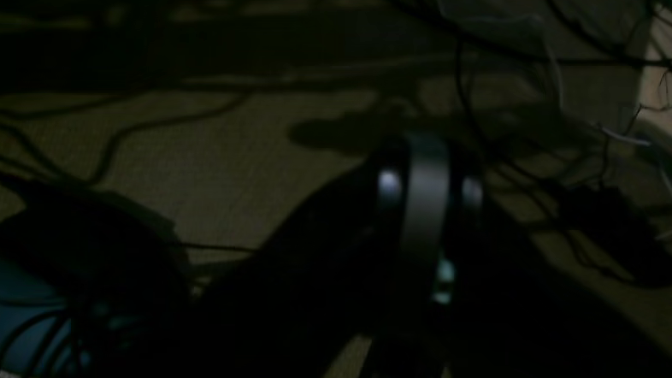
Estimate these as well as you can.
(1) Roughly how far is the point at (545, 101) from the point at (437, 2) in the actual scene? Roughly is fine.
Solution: About 0.33 meters.
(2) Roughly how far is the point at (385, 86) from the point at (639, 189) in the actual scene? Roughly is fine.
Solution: About 0.62 meters.
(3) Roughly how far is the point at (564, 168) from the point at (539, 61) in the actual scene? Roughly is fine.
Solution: About 0.28 meters.
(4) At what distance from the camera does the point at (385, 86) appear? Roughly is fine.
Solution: About 0.93 meters.
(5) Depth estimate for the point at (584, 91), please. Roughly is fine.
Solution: About 1.06 meters.
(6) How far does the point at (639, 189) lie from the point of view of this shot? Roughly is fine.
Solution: About 0.97 meters.
